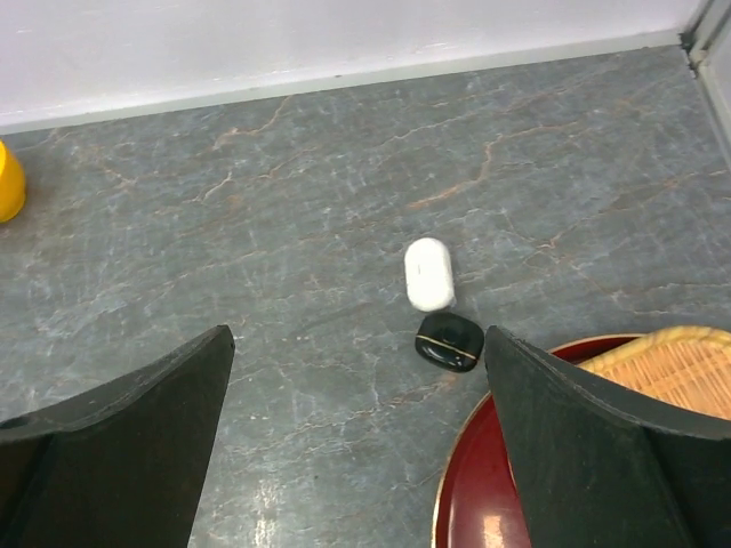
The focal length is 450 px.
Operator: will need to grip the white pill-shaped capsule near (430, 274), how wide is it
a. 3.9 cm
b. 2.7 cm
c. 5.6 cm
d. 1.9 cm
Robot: a
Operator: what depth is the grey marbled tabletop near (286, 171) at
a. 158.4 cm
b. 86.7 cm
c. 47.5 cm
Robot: c
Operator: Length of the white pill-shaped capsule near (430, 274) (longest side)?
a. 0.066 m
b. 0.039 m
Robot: a
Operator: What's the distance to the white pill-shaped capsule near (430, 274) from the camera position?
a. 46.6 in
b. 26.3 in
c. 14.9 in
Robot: c
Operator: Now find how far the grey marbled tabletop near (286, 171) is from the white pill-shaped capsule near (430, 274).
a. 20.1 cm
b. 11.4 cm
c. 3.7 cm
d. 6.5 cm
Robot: a
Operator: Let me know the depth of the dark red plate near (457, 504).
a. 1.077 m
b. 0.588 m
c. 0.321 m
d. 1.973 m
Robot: c
